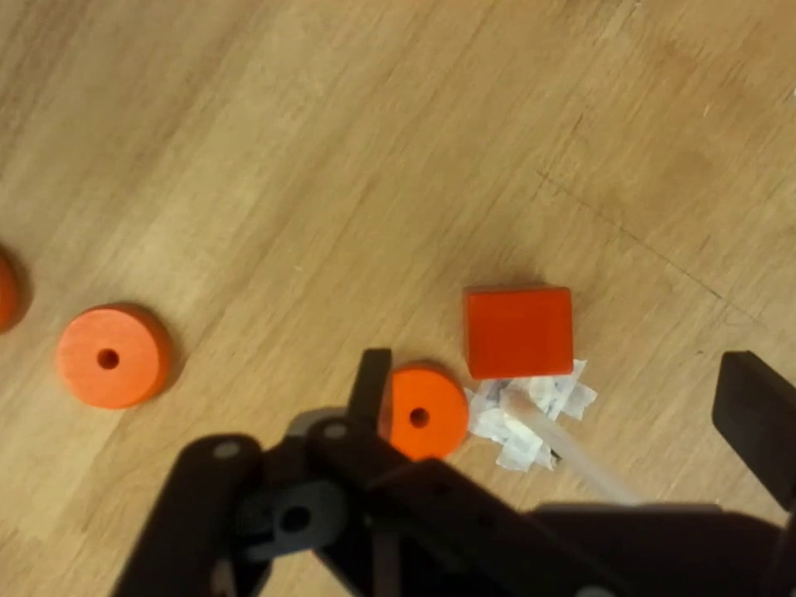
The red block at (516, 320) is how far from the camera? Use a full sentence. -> The red block at (516, 320) appears at a camera distance of 19.0 cm.
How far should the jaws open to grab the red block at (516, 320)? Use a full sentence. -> The physical width of the red block at (516, 320) comes out to 3.4 cm.
